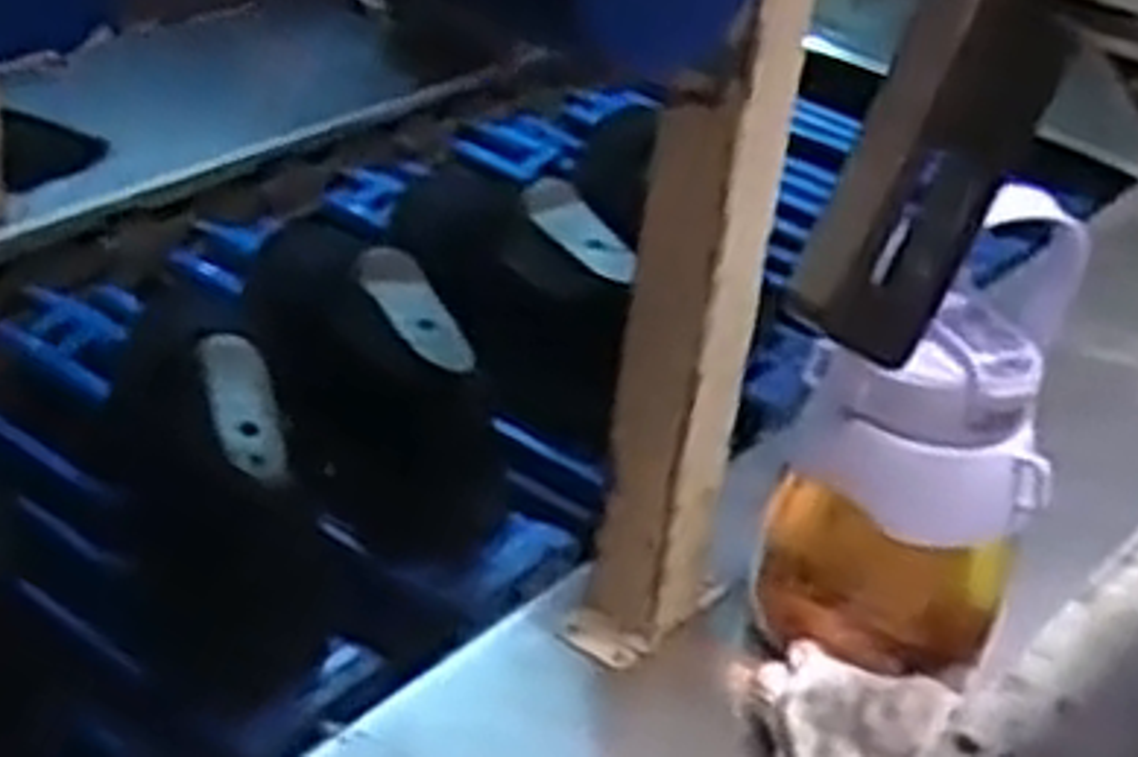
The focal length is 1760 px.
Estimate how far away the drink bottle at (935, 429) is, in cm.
75.2
